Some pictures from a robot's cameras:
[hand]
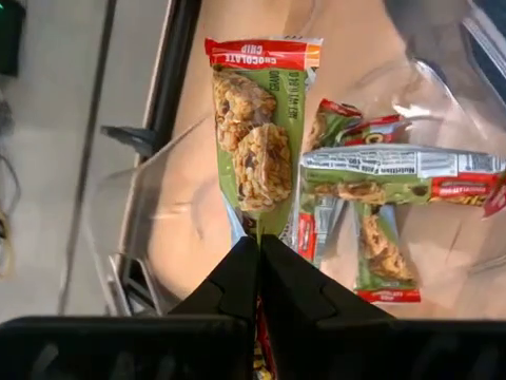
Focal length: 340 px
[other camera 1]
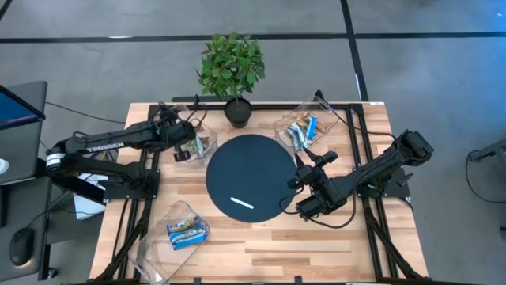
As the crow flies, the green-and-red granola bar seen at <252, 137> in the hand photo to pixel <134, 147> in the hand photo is 10.3 inches.
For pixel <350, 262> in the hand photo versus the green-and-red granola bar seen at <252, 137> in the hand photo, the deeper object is pixel <350, 262> in the hand photo.
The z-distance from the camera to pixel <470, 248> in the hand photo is 8.6 inches.
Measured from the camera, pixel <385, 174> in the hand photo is 7.9 inches away.
